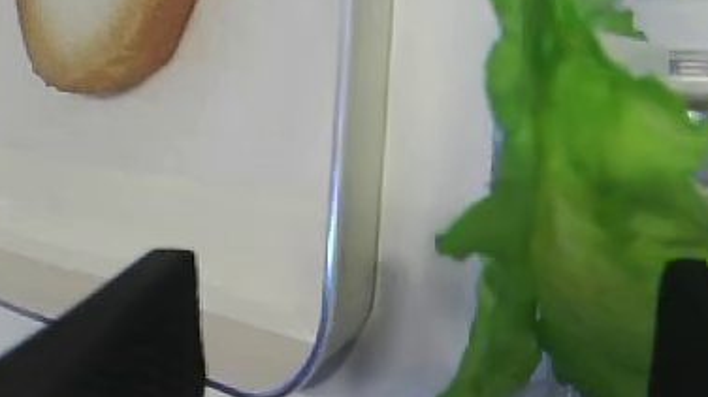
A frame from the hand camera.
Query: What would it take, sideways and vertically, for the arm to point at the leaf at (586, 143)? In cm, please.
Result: Shift it 1.9 centimeters to the right and 2.2 centimeters up.
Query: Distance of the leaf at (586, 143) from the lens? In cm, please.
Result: 11.6 centimeters or so.
